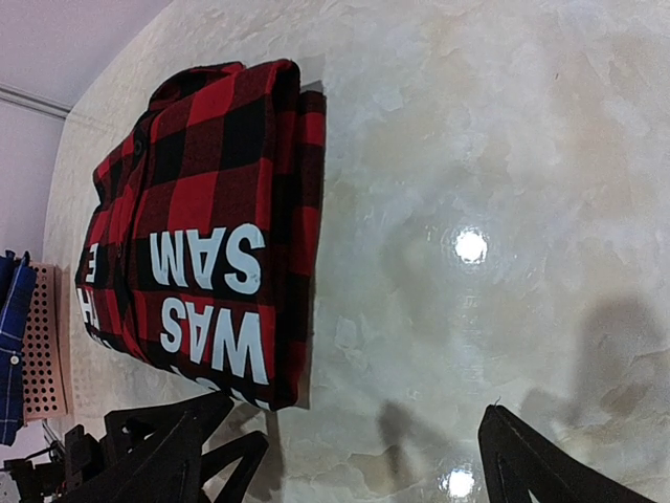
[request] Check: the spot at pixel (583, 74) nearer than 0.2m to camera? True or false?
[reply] true
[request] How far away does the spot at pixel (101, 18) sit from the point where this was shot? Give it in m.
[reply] roughly 0.411m
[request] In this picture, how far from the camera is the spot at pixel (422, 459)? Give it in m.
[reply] roughly 0.153m
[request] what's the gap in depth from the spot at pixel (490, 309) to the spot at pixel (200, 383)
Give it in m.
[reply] roughly 0.058m
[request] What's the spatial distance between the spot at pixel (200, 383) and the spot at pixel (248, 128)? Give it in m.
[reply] roughly 0.159m
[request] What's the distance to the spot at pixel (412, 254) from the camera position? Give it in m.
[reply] roughly 0.171m
